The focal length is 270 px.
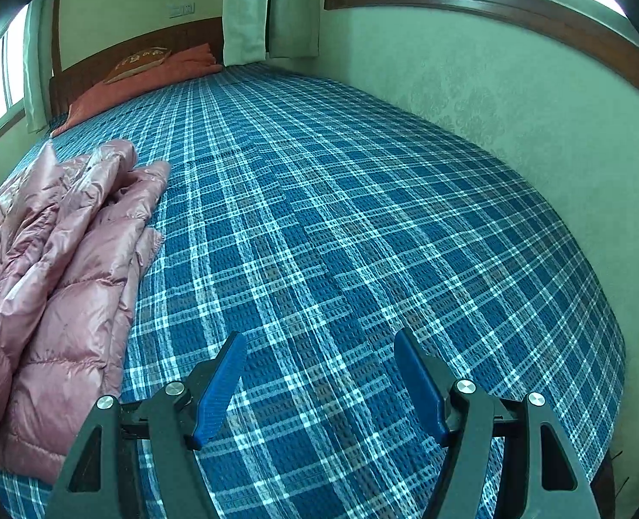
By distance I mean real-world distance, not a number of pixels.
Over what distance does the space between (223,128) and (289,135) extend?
125 millimetres

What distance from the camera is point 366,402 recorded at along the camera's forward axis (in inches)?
5.16

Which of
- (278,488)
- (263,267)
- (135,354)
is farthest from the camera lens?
(263,267)

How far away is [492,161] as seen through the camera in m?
0.375

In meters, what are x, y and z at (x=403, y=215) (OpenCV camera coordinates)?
(0.081, -0.042, 0.242)

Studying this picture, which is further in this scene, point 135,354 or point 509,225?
point 509,225

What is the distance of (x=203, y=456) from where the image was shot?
0.103m

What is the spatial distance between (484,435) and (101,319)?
0.632ft

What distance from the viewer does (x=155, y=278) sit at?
0.179 meters

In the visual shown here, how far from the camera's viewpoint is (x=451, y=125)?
446 mm

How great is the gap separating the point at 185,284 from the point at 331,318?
0.110m

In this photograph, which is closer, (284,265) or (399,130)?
(284,265)

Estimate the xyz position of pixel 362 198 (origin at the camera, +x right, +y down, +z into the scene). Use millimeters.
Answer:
(42, -60, 254)

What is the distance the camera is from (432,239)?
0.222 m

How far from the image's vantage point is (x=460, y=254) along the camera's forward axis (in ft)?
0.694

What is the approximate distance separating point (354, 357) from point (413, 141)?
365 mm

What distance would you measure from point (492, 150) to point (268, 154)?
40.5 centimetres

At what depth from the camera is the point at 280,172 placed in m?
0.281

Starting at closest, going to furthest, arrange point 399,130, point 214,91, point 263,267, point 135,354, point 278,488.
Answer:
point 278,488 < point 135,354 < point 263,267 < point 399,130 < point 214,91

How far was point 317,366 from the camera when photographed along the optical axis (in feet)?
0.478

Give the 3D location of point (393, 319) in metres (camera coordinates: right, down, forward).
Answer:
(0.050, 0.040, 0.169)

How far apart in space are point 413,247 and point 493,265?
0.083 metres

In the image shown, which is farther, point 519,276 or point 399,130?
point 399,130
